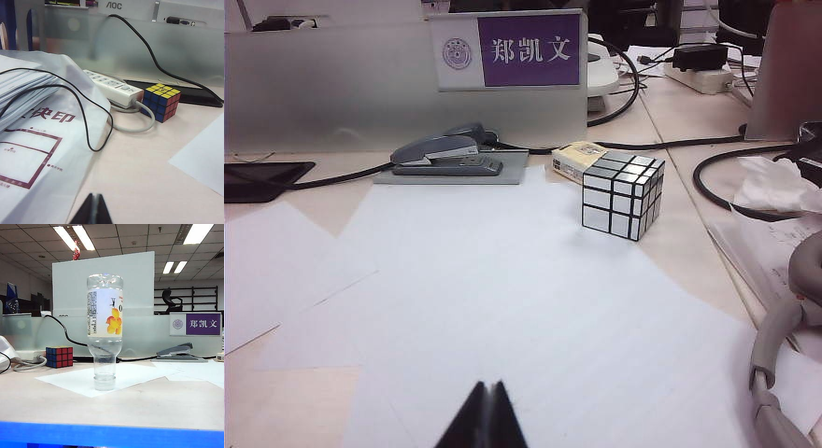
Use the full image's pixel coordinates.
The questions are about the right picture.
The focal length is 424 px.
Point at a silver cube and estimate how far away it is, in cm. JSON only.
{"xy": [622, 193], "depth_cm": 36.7}
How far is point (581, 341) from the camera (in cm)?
28.9
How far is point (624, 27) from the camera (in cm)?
317.7
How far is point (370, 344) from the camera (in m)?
0.299
